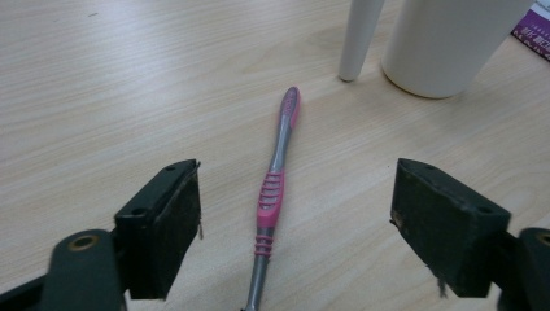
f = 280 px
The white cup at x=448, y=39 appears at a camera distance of 18.1 centimeters.
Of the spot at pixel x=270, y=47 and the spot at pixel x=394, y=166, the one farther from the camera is the spot at pixel x=270, y=47.
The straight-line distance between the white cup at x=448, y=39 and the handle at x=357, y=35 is 5.7 centimeters.
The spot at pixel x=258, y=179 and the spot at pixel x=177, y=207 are 9.0 centimeters apart.
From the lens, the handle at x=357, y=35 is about 19.2 centimeters away.
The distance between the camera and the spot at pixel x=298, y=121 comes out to 19.8 centimeters.
